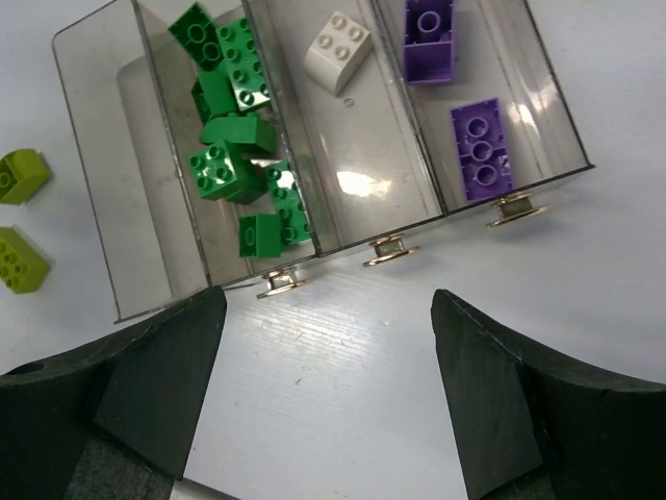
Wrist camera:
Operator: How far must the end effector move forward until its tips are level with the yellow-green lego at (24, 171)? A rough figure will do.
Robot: 21 centimetres
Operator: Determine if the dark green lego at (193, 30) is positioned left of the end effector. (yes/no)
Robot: yes
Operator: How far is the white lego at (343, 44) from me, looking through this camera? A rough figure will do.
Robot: 29 centimetres
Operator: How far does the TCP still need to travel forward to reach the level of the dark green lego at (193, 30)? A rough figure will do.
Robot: 25 centimetres
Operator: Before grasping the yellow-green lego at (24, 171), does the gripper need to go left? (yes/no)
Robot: yes
